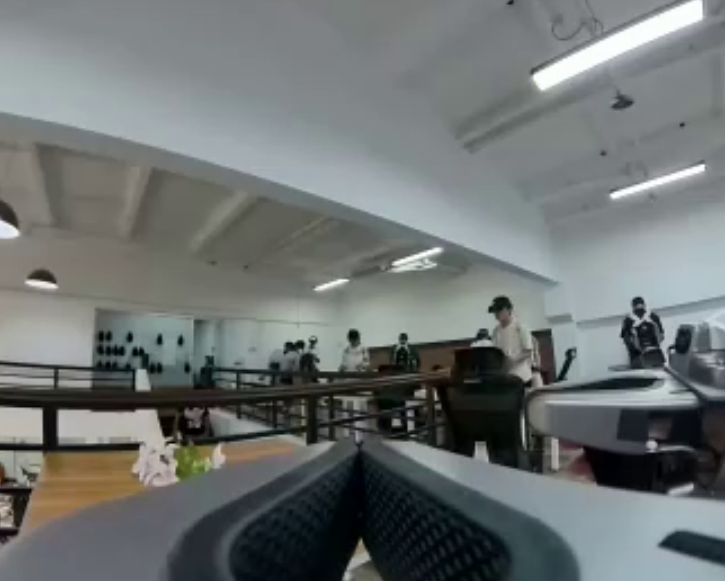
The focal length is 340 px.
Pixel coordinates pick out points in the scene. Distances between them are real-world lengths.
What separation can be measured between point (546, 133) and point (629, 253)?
2466 millimetres

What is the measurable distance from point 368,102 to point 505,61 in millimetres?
1387

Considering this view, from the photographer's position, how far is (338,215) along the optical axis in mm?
2345

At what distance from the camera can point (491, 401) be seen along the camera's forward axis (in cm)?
175.5

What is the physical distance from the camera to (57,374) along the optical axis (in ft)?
15.97

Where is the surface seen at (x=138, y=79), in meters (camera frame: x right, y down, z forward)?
(-1.180, -1.098, 1.410)

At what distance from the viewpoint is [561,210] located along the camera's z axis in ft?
16.41

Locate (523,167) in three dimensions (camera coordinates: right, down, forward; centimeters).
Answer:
(216.6, -163.8, 414.9)

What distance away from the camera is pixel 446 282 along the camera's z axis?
6215mm

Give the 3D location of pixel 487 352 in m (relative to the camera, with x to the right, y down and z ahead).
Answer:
(0.702, 0.352, 1.841)

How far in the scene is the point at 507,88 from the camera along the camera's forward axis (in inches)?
116.27

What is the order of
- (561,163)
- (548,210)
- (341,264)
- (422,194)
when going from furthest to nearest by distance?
(341,264), (548,210), (561,163), (422,194)

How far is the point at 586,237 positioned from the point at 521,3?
155.06 inches

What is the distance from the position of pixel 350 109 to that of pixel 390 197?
0.77 metres

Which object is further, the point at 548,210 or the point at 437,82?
the point at 548,210

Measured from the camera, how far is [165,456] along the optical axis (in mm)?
659

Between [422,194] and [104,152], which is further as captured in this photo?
[422,194]

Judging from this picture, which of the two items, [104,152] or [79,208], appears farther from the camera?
[79,208]

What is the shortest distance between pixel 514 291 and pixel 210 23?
552.4 centimetres

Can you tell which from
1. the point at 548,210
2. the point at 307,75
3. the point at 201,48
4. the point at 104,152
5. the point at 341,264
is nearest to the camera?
the point at 104,152

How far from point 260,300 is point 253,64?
5168 mm

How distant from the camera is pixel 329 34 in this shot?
241.4 centimetres

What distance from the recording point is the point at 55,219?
4.77 metres
